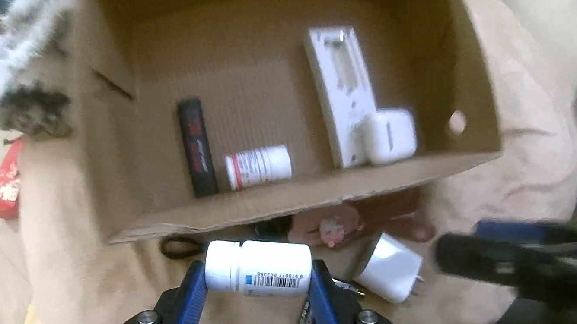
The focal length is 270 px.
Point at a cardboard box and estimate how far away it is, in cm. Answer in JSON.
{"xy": [203, 3], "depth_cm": 19.3}
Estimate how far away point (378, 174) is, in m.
0.159
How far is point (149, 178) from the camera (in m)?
0.205
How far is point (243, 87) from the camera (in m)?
0.208
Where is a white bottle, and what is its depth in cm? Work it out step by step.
Location: (254, 268)
Edges: (205, 268), (311, 268)
Apparent span = 311 - 205 = 106 px
True span ≈ 4.6 cm
Depth = focal length × true span / apparent span = 270 × 4.6 / 106 = 11.7 cm
